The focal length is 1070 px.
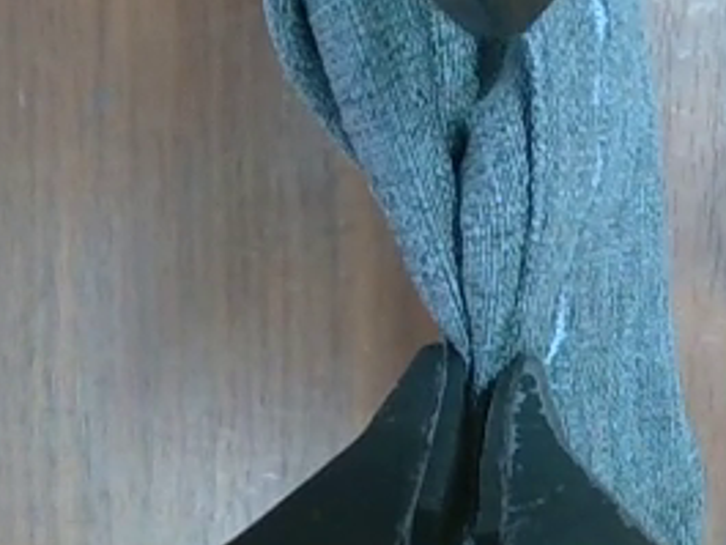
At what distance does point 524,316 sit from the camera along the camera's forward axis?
0.137 m

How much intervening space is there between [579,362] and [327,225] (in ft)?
0.222

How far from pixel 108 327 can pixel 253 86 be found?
0.054 meters

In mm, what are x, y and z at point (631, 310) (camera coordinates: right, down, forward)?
(43, 6, 166)

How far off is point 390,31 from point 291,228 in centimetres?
7.6

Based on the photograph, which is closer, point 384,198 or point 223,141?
point 384,198

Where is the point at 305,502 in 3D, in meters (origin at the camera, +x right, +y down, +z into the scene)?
(-0.005, 0.020, 0.096)

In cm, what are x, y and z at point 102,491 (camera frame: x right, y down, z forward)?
(-4.9, 4.2, 22.1)

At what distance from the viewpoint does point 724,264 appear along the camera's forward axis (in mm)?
203

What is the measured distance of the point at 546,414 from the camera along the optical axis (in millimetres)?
118

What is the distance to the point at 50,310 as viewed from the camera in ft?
0.709

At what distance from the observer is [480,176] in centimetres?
13.7

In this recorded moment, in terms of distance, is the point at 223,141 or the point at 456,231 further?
the point at 223,141

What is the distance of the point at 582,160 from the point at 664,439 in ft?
0.193

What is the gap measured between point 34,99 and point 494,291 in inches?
4.48

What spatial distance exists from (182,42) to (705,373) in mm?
120

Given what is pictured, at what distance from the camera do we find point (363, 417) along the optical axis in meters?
0.214

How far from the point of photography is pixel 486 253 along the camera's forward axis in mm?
135

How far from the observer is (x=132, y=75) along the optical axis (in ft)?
0.683

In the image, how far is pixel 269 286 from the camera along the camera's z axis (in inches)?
8.34
